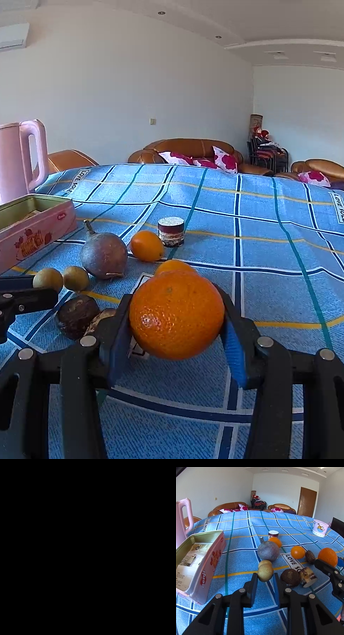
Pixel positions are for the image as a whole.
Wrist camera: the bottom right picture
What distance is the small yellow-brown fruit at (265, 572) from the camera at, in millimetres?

111 mm

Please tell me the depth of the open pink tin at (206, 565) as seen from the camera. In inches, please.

4.7 in

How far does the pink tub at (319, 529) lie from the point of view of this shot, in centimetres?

33.7 cm

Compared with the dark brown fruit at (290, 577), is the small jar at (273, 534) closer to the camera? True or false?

false

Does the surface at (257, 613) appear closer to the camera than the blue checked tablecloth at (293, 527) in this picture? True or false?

true

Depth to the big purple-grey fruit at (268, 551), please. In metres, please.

0.158 m

